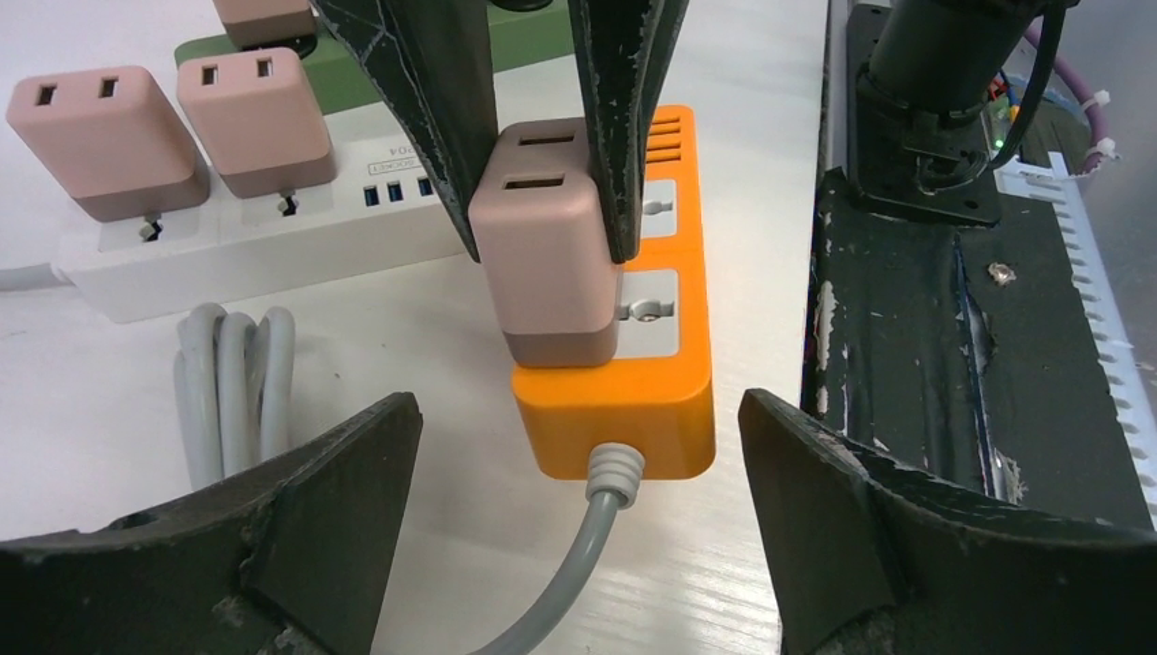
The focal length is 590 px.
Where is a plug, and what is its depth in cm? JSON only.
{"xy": [94, 119], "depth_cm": 19.1}
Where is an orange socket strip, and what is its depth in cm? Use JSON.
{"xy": [632, 401], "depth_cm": 13.2}
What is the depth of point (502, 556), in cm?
18.8
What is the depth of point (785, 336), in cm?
24.3
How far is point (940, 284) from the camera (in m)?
0.262
